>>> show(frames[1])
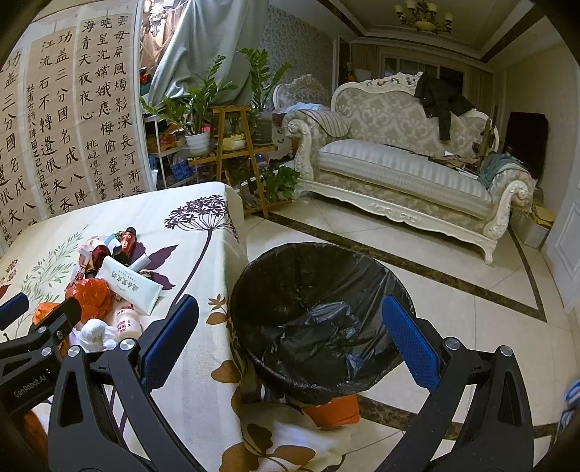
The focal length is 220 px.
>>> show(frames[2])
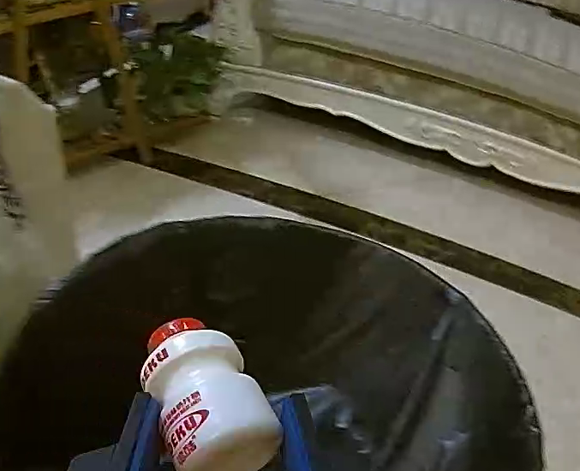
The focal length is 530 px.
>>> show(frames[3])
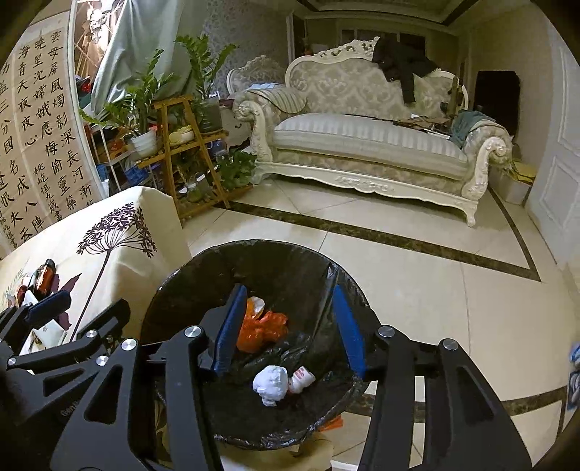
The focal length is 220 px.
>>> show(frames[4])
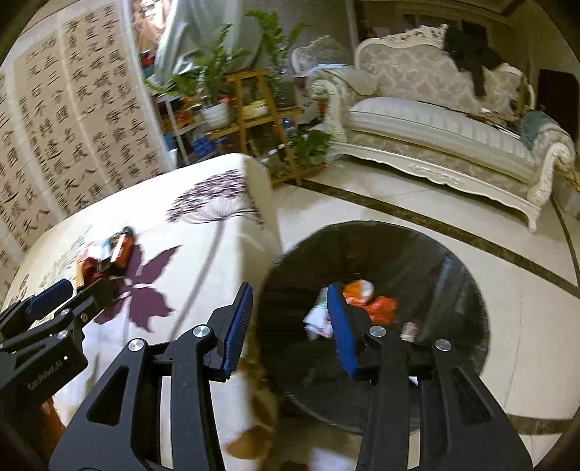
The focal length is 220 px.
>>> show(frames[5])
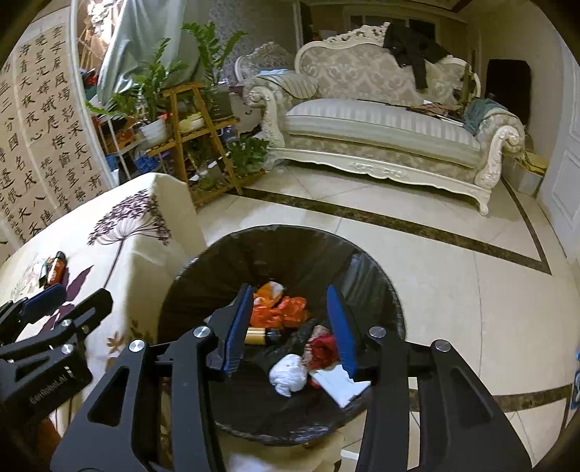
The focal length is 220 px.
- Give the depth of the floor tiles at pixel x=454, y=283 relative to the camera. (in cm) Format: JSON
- {"result_cm": 78}
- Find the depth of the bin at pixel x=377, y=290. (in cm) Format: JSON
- {"result_cm": 24}
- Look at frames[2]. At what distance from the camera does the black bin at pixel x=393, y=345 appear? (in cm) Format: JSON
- {"result_cm": 31}
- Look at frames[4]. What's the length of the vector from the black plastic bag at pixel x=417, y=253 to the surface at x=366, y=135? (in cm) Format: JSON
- {"result_cm": 125}
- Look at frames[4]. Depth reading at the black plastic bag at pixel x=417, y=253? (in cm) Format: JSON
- {"result_cm": 28}
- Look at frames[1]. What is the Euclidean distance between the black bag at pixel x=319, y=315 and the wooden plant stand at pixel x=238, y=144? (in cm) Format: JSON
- {"result_cm": 114}
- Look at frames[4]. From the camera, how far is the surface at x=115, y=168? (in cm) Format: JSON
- {"result_cm": 77}
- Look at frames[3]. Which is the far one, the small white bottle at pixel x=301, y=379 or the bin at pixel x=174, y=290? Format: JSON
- {"result": "bin"}
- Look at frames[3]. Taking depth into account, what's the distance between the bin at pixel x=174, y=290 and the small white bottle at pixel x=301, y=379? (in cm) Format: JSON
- {"result_cm": 20}
